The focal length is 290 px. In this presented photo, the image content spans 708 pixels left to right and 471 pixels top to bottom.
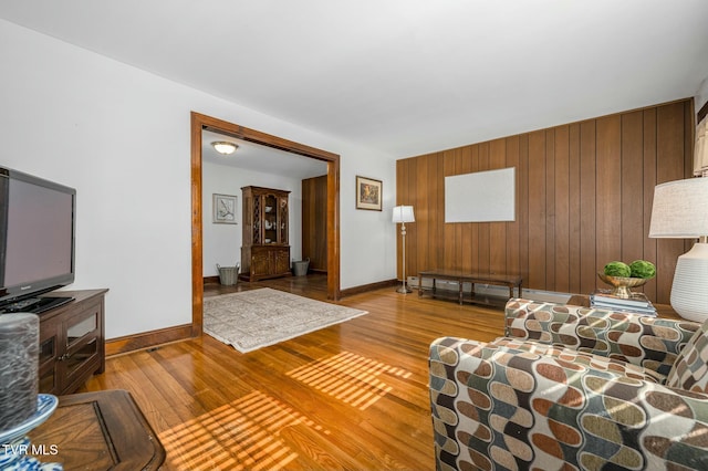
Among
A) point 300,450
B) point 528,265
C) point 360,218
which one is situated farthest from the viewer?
point 360,218

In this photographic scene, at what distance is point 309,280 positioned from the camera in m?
6.38

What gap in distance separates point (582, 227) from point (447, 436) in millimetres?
3921

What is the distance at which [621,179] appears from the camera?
350 centimetres

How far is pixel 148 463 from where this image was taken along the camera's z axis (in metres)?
0.57

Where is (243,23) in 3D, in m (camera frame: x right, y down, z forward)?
(-0.76, -1.46, 2.00)

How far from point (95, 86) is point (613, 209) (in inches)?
215

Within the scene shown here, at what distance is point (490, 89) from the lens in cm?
289

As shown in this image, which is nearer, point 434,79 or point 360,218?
point 434,79

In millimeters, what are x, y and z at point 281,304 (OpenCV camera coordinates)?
(-1017, 971, 4074)

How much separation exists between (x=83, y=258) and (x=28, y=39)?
5.21 feet

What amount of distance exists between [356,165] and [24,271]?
13.1 ft

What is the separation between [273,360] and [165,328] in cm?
113

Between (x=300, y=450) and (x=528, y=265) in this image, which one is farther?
(x=528, y=265)

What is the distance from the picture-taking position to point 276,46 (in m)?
2.25

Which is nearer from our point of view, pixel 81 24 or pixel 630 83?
pixel 81 24

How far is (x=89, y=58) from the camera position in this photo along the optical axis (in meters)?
2.29

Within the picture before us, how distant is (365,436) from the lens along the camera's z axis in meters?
1.47

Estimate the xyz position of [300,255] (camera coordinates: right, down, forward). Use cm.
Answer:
(-143, 55, 774)

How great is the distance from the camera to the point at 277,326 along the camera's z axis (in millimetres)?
3119

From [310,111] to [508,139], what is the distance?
2960 millimetres

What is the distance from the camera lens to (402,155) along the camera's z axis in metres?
5.43

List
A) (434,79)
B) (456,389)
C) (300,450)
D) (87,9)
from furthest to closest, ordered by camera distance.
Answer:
(434,79) > (87,9) > (300,450) > (456,389)
